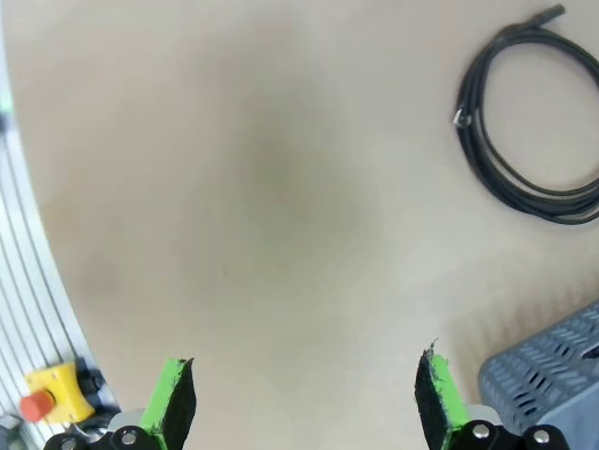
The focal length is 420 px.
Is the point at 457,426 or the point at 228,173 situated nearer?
the point at 457,426

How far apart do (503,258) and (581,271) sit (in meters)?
0.079

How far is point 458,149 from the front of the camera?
1.012ft

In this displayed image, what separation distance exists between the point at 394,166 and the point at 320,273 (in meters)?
0.100

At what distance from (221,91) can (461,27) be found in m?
0.206

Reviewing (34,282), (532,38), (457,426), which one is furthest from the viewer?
(34,282)

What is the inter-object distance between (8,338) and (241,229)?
46.1 centimetres

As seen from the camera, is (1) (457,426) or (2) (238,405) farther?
(2) (238,405)

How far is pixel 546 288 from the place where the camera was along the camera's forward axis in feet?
0.993

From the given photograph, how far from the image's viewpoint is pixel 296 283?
1.052 ft

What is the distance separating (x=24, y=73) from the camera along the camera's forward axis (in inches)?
13.43

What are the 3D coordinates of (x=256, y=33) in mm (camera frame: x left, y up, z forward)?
(36, 159, 320)

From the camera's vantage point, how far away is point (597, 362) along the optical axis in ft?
0.675

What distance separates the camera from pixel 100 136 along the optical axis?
0.334m

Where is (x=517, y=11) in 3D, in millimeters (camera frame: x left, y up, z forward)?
(-190, 192, 301)

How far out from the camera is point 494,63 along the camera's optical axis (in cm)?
30.5

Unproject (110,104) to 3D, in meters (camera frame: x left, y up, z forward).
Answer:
(0.165, 0.107, 0.332)

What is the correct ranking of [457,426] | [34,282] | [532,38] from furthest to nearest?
[34,282], [532,38], [457,426]

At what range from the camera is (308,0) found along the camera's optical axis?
0.317 m

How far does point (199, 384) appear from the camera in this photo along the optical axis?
1.081 feet

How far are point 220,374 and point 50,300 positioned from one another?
0.321m

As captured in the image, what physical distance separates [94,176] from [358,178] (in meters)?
0.225

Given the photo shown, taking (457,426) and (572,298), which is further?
(572,298)
